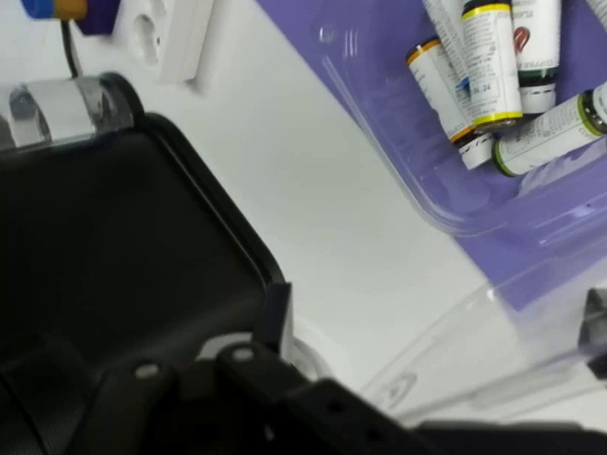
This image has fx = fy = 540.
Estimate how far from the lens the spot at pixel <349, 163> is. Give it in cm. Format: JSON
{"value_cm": 41.0}
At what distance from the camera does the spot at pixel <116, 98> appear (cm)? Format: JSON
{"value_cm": 57.6}
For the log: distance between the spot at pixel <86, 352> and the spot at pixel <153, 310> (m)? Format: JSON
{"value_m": 0.062}
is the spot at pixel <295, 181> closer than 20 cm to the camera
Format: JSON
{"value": false}
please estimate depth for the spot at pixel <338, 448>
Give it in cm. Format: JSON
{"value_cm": 8.1}
